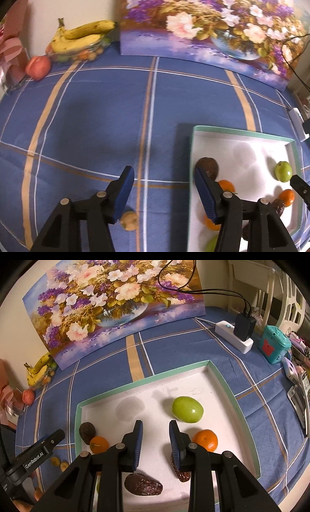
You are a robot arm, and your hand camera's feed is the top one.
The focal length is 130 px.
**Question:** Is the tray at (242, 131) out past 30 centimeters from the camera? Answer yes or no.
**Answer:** No.

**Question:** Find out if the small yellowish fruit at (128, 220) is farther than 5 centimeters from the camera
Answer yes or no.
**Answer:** Yes.

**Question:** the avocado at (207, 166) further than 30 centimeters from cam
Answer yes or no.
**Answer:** No.

